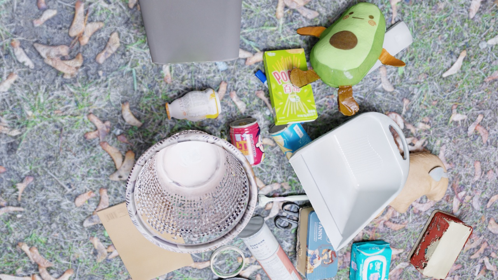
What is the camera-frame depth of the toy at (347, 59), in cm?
71.5
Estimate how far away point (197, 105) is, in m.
0.699
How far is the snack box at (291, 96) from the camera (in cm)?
73.4
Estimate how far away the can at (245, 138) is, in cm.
77.0
